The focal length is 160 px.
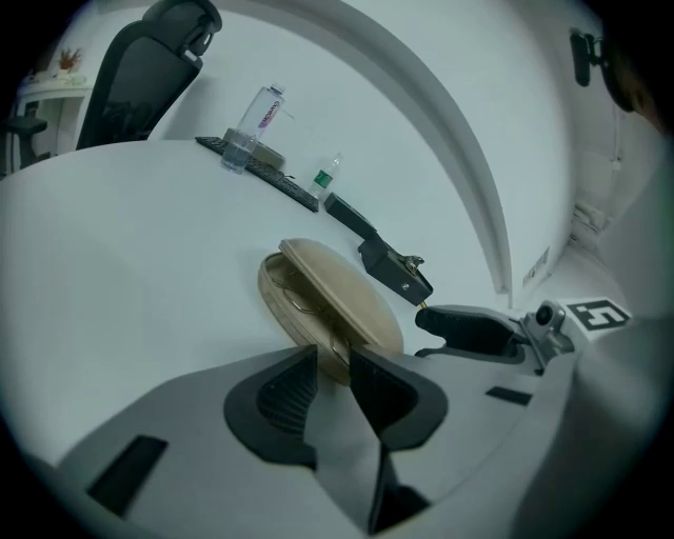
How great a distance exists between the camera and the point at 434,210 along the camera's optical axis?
2.661 ft

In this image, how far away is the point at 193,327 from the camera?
86mm

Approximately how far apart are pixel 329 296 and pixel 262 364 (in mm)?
65

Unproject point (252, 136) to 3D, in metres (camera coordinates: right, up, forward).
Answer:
(-0.190, 0.299, 0.271)

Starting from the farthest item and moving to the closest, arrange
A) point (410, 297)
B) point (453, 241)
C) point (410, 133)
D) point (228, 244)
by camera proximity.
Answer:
point (453, 241), point (410, 133), point (410, 297), point (228, 244)

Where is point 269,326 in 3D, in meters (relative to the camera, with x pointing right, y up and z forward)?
(-0.061, -0.052, 0.132)

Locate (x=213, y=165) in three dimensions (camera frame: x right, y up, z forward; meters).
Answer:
(-0.279, 0.233, 0.267)

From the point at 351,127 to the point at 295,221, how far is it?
22.14 inches

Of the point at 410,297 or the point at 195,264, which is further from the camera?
the point at 410,297

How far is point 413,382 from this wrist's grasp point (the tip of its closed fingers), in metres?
0.059

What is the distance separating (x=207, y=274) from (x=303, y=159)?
0.689 m

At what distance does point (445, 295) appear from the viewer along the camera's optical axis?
131.1 centimetres

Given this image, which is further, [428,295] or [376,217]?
[376,217]

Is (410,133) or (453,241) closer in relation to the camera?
(410,133)

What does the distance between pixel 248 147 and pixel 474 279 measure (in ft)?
5.994

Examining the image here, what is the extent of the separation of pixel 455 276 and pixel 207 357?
1542 millimetres

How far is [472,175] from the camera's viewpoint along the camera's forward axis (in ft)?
2.261

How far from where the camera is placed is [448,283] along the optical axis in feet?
3.972

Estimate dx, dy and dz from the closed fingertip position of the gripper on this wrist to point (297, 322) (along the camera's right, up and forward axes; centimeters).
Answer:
(-4.1, 0.8, 1.7)

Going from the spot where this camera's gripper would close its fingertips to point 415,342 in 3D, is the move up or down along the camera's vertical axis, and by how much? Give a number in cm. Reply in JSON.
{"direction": "down", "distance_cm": 10.5}

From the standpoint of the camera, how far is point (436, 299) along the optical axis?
4.360 ft

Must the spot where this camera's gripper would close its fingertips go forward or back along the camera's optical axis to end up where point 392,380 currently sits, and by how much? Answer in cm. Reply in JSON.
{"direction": "back", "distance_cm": 4.4}

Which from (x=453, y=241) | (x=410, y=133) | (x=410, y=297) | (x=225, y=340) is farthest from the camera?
(x=453, y=241)

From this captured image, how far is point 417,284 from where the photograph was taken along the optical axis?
0.435 m

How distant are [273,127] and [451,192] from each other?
0.968m

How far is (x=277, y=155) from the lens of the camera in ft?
1.705

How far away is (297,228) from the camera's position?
32.0 cm
